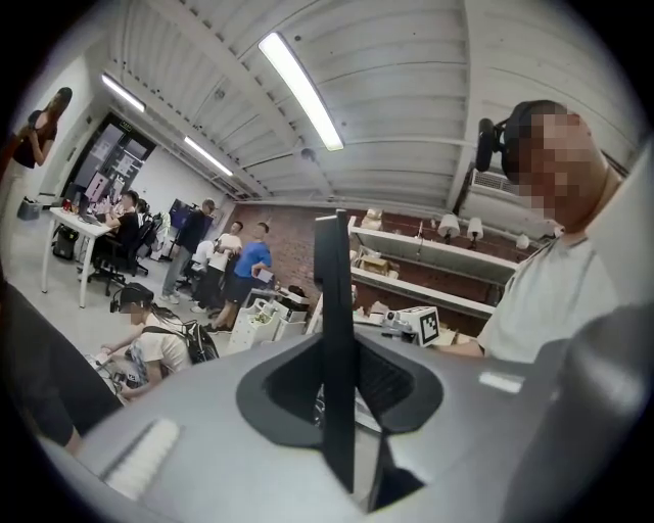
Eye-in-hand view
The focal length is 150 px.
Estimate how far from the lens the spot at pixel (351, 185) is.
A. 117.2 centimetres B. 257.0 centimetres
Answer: B
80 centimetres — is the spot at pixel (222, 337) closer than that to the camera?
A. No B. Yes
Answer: A
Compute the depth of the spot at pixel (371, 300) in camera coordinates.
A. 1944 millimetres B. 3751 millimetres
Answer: A
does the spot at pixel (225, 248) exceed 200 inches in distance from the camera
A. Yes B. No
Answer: B
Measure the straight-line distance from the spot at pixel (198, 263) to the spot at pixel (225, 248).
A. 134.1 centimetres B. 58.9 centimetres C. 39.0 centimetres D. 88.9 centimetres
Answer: D
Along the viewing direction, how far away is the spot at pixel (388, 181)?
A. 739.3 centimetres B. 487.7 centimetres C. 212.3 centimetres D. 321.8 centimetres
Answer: C
